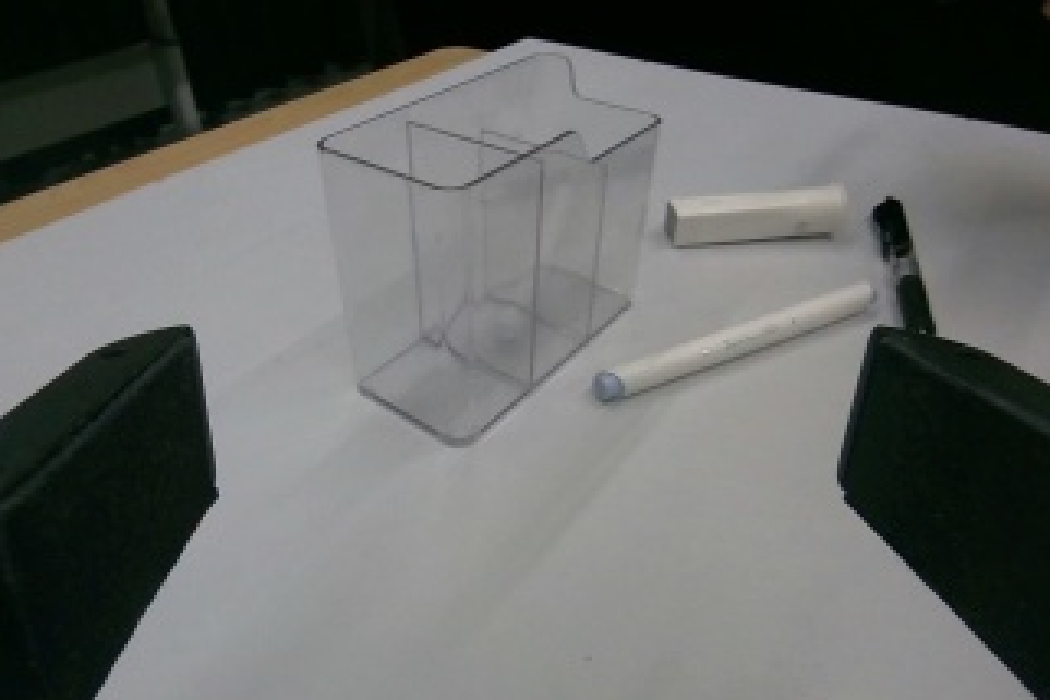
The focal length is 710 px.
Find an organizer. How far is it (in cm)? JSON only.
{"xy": [485, 184], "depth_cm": 20.6}
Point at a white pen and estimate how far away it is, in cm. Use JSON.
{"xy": [760, 332], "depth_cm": 29.9}
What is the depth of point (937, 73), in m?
0.619
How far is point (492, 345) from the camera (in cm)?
24.9
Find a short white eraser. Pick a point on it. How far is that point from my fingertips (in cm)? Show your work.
Where the fingertips would meet: pixel (537, 402), depth ≈ 11.2 cm
Short white eraser: pixel (789, 214), depth ≈ 36.3 cm
Ahead = object depth - fingertip depth = 36.3 - 11.2 = 25.1 cm
Right of the fingertips ≈ 15.2 cm
Down from the fingertips ≈ -9.2 cm
Distance = sqrt(ahead^2 + right^2 + down^2) = sqrt(25.1^2 + 15.2^2 + (-9.2)^2) = 30.8 cm
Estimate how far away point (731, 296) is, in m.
0.338
